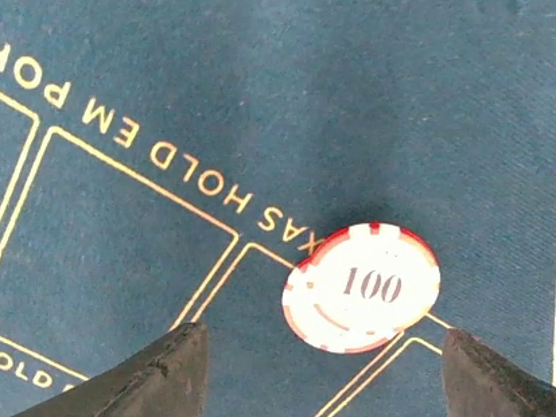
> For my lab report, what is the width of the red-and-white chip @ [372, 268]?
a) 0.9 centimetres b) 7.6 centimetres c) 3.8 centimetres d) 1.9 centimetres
c) 3.8 centimetres
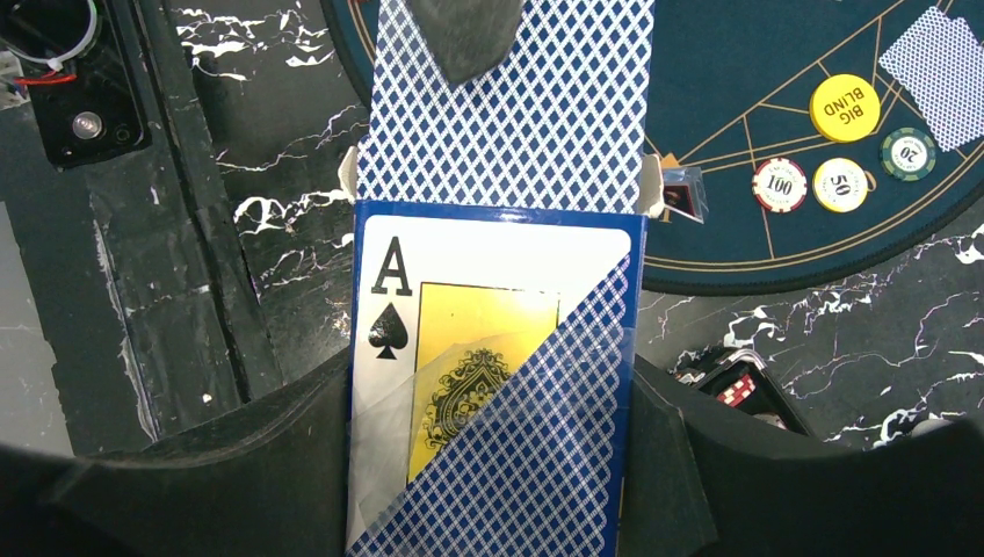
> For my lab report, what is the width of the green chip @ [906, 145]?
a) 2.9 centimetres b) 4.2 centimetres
b) 4.2 centimetres
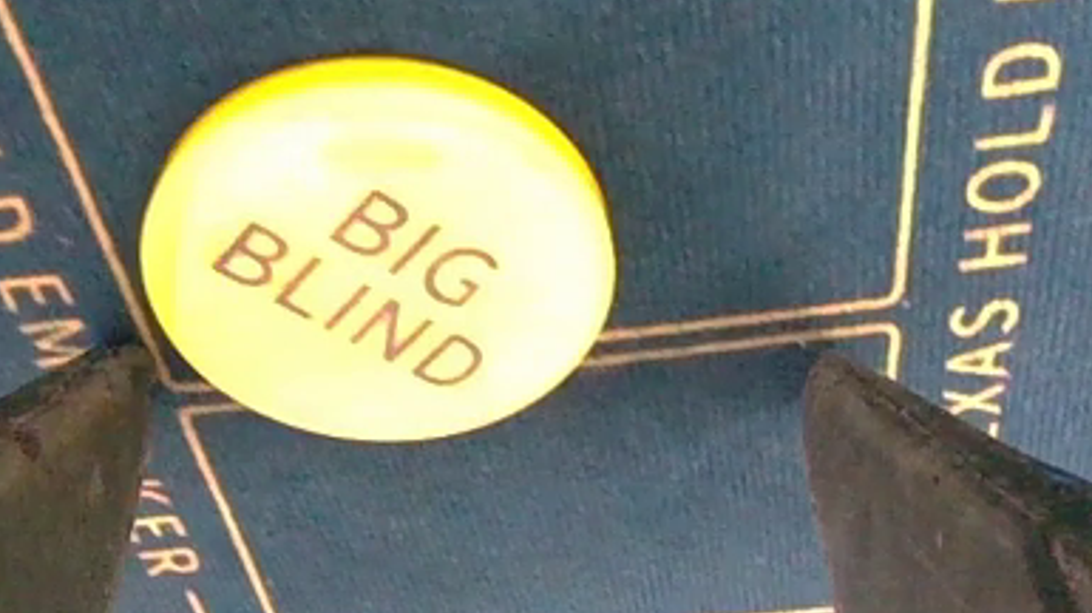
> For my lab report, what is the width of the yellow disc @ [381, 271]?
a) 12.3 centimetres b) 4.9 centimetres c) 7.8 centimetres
b) 4.9 centimetres
